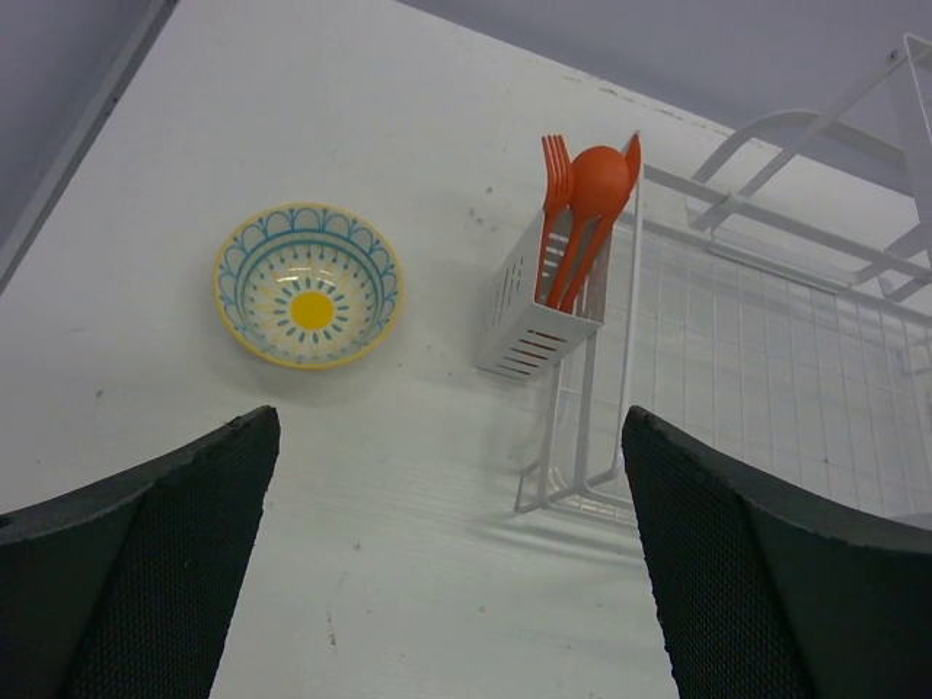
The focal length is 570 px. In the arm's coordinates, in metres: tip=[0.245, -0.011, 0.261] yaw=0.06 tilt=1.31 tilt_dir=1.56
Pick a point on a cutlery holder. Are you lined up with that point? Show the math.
Cutlery holder: pixel (524, 312)
Spot straight below the gripper: (355, 559)
Gap right in the picture ≈ 0.081 m
Gap up in the picture ≈ 0.133 m
Picture right, in the arm's axes = (cos(yaw), sin(yaw)) = (cos(0.06), sin(0.06)) = (0.998, 0.060)
Picture up, in the arm's axes = (-sin(yaw), cos(yaw)) = (-0.060, 0.998)
Move = gap right * picture right + gap up * picture up = 0.081 * (0.998, 0.060) + 0.133 * (-0.060, 0.998) = (0.073, 0.138) m
Goal = tip + move = (0.245, -0.011) + (0.073, 0.138) = (0.318, 0.127) m
Distance to move = sqrt(0.073^2 + 0.138^2) = 0.156 m
Lined up (within 0.02 m)? 0.156 >= 0.02, so no
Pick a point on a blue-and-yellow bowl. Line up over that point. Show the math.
Blue-and-yellow bowl: pixel (307, 284)
Spot straight below the gripper: (355, 559)
Gap right in the picture ≈ -0.052 m
Gap up in the picture ≈ 0.187 m
Picture right, in the arm's axes = (cos(yaw), sin(yaw)) = (cos(0.06), sin(0.06)) = (0.998, 0.060)
Picture up, in the arm's axes = (-sin(yaw), cos(yaw)) = (-0.060, 0.998)
Move = gap right * picture right + gap up * picture up = -0.052 * (0.998, 0.060) + 0.187 * (-0.060, 0.998) = (-0.063, 0.184) m
Goal = tip + move = (0.245, -0.011) + (-0.063, 0.184) = (0.182, 0.173) m
Distance to move = sqrt((-0.063)^2 + 0.184^2) = 0.194 m
Lined up before moving (within 0.02 m)? 0.194 >= 0.02, so no
